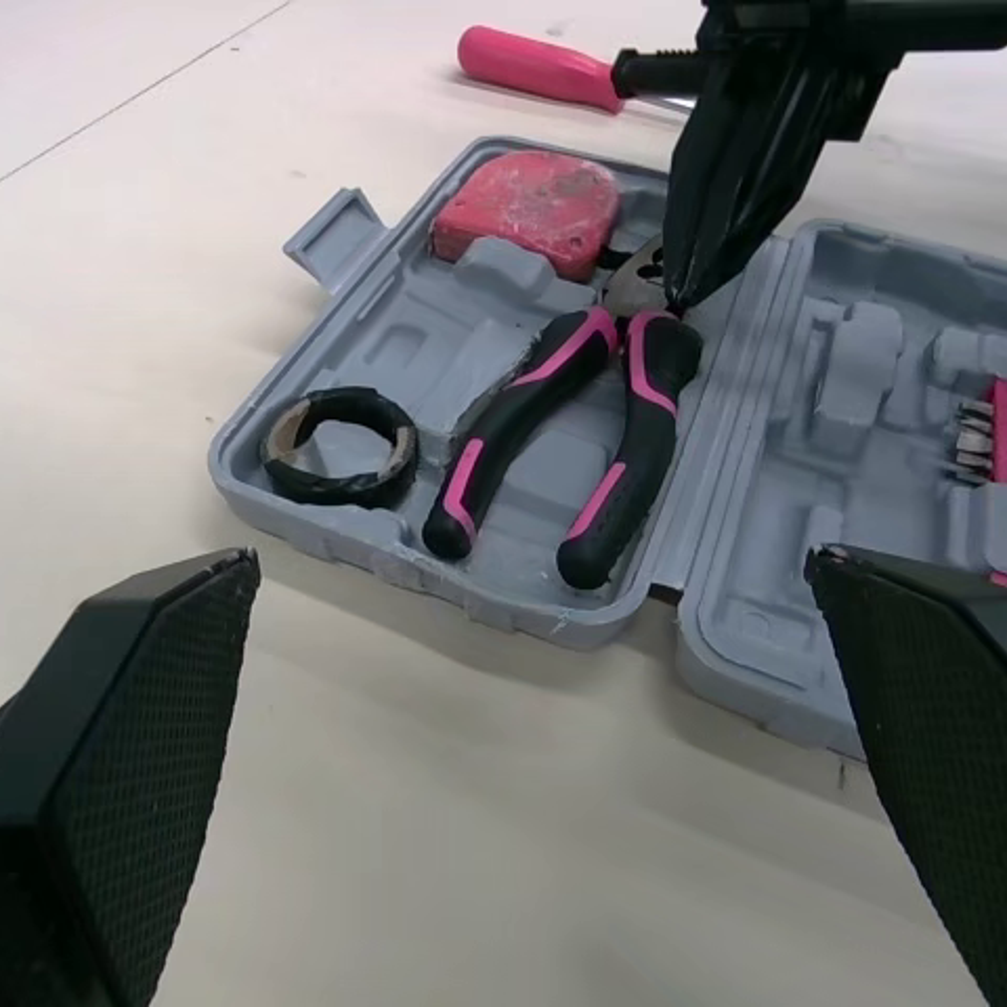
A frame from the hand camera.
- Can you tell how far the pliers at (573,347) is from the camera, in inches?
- 10 in
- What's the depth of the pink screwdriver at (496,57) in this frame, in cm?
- 39 cm
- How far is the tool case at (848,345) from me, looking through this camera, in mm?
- 253 mm
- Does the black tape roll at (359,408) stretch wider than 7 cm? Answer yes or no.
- No
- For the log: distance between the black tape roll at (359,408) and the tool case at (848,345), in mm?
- 151 mm
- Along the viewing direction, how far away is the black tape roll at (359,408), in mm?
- 235 mm
